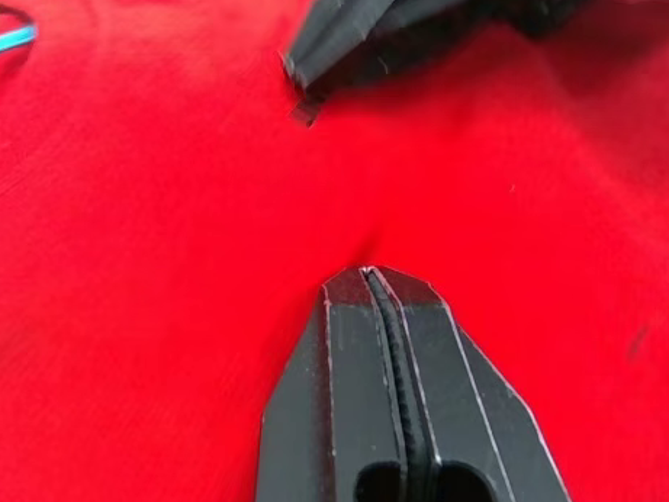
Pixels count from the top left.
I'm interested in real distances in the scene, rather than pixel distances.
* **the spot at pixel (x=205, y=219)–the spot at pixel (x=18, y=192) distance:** 0.035 meters
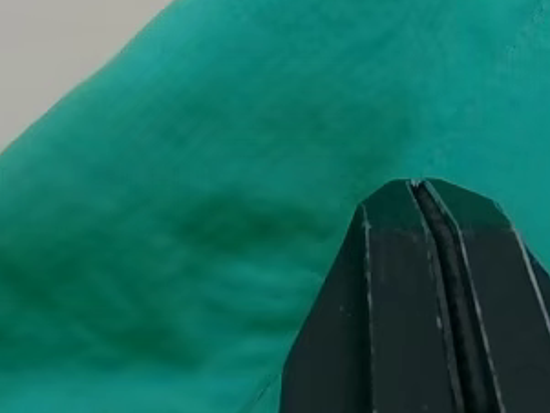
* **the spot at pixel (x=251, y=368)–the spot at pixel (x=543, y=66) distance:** 0.062 meters
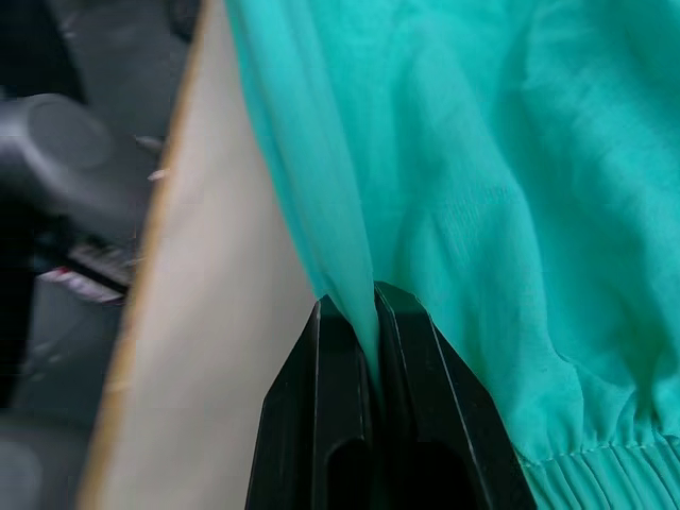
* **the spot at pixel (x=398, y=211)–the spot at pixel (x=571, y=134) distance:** 0.050 meters
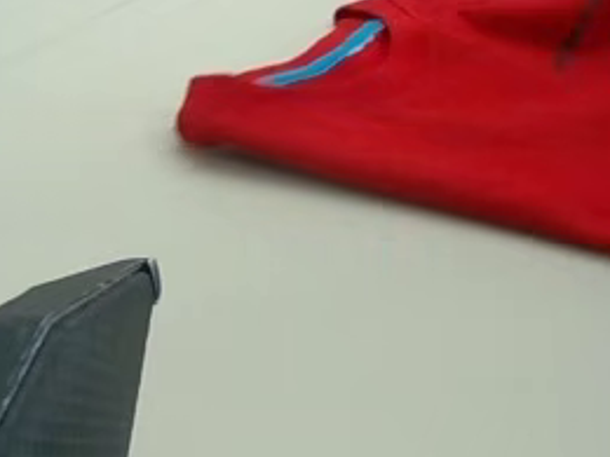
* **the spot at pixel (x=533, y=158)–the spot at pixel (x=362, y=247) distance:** 0.081 meters
